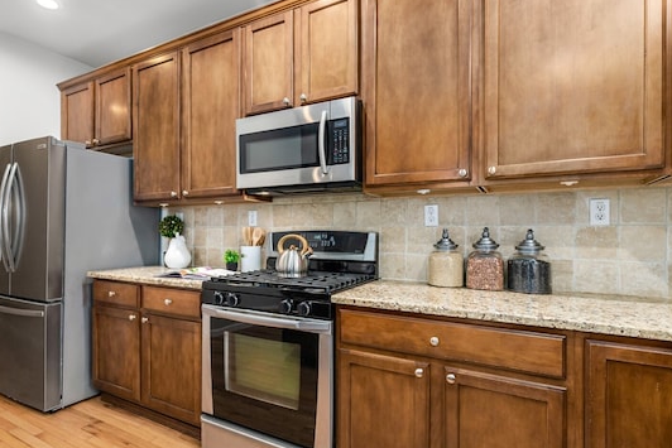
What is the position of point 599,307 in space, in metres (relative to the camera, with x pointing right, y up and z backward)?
(0.96, -0.31, -1.44)

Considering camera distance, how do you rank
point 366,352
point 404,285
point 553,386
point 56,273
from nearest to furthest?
point 553,386, point 366,352, point 404,285, point 56,273

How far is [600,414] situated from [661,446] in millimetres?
156

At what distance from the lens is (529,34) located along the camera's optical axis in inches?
62.5

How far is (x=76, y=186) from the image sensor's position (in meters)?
2.39

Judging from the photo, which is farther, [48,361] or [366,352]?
[48,361]

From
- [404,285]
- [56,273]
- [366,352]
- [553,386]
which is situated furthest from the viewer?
[56,273]

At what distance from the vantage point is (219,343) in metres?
1.85

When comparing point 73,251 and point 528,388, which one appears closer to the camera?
point 528,388

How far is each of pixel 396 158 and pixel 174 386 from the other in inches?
69.3

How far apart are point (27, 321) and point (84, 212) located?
783 mm

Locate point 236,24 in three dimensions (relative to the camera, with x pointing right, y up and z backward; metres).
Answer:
(-0.60, 1.20, -2.26)

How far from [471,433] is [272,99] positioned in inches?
73.5

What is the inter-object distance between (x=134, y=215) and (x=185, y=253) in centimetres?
50

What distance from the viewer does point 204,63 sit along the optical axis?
240cm

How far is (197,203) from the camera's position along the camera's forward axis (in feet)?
8.46

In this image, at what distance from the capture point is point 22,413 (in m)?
2.26

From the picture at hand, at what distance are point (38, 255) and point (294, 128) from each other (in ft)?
6.03

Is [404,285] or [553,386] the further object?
[404,285]

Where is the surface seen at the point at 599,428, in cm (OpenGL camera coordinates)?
(82, -64, -121)

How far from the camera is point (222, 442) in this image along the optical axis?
1843 millimetres

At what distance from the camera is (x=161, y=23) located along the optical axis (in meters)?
2.83

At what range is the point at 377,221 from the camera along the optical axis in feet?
7.24
